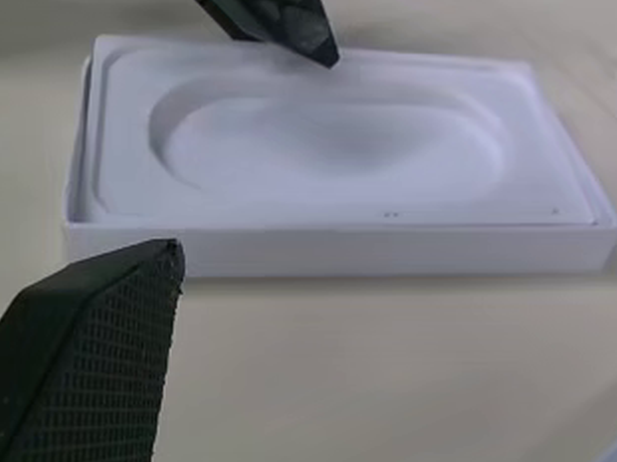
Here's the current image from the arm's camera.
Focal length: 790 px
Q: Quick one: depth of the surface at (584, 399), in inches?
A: 9.2 in
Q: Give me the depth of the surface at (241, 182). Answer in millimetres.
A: 272 mm
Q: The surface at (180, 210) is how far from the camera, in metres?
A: 0.248 m
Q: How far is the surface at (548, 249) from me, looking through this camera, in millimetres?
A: 271 mm
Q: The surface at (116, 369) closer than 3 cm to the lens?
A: nope
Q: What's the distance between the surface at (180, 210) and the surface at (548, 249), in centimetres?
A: 12.6 cm
